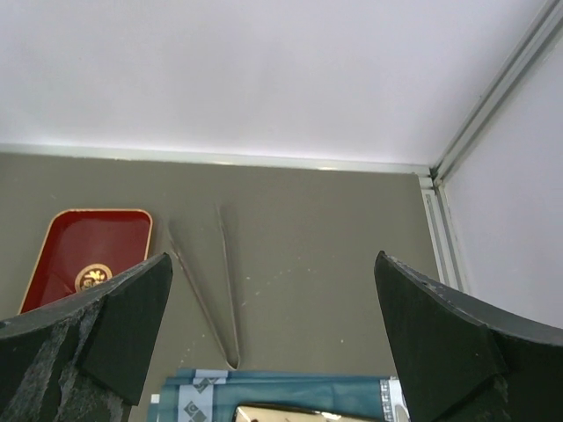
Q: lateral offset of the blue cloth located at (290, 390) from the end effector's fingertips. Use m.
0.017 meters to the right
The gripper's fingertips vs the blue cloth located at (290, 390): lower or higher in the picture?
higher
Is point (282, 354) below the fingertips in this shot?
yes
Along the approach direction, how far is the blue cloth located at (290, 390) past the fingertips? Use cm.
3.6 centimeters
